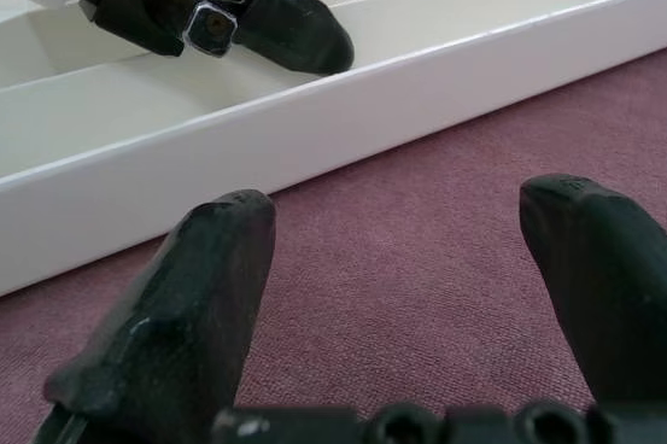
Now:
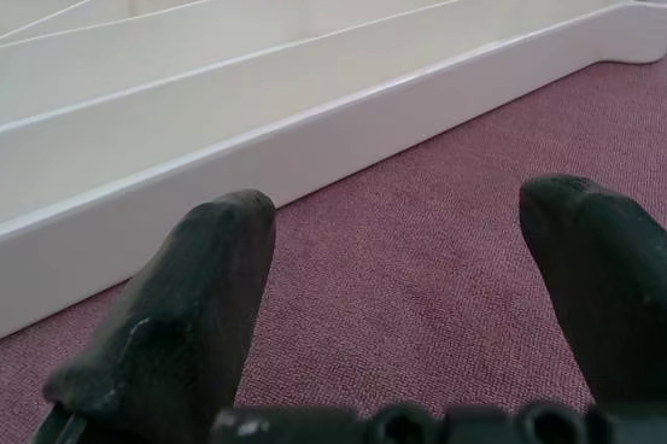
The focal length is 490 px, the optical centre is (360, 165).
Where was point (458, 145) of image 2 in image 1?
[575, 120]
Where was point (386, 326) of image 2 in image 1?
hidden
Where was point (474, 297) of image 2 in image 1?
hidden
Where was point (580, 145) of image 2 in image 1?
out of view
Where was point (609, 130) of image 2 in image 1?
out of view
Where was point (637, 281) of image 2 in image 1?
on the gripper
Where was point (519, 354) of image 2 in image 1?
out of view
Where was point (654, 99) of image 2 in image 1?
out of view
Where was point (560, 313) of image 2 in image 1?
on the gripper
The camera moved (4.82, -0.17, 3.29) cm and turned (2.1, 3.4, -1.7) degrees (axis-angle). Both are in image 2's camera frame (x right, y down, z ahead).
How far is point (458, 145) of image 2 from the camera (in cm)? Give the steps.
Same point in image 1: (575, 120)
Lens distortion: small
With the camera's turn undone = (575, 120) rotated by (-2.1, -3.4, 1.7) degrees = (542, 145)
Shift in x = 542 − 458 = 84 px
Pixels from centre = 542 − 360 = 182 px
Depth = (focal length × move right − pixels from centre × move ahead) ÷ shift = (490 × 4.82 − 182 × 3.29) ÷ 84 = (2361.8 − 598.78) ÷ 84 = 1763.02 ÷ 84 = 21.0 cm
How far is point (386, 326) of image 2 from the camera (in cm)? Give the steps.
Same point in image 1: hidden, so can't triangulate
Depth ≈ 14.0 cm
